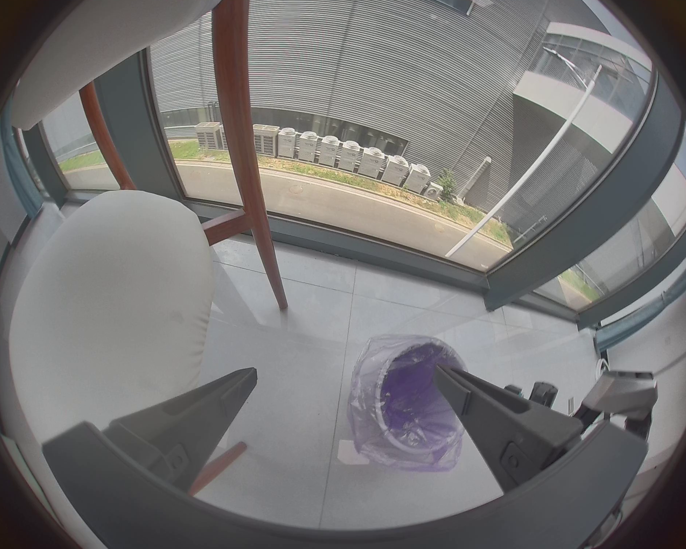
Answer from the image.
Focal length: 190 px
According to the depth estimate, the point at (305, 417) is 16.7 inches from the camera.
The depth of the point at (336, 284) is 25.2 inches.
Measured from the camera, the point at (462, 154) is 15.3 inches away.
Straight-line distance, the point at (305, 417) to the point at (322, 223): 24.5 inches.
